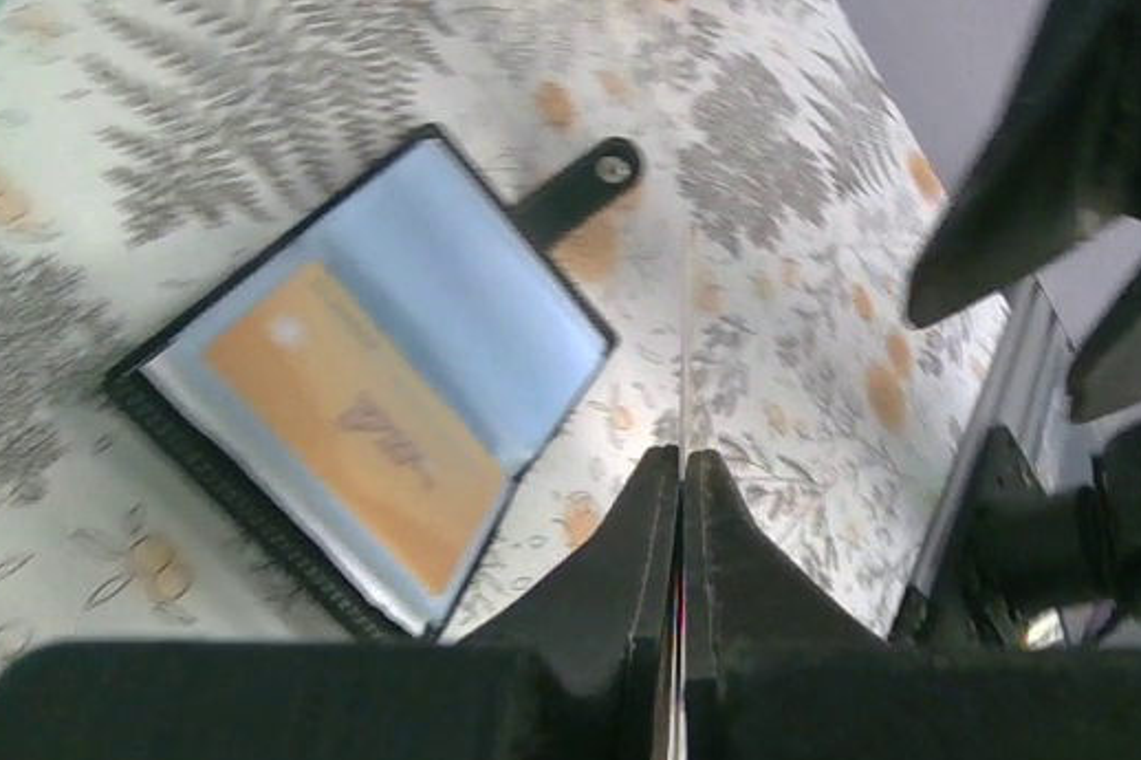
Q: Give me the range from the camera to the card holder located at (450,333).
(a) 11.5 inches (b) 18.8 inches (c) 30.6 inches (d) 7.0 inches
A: a
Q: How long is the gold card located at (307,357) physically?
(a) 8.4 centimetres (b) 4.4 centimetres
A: a
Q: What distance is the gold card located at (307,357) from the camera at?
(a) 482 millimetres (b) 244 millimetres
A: b
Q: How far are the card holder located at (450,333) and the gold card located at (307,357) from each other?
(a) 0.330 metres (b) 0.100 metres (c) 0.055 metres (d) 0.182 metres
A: c
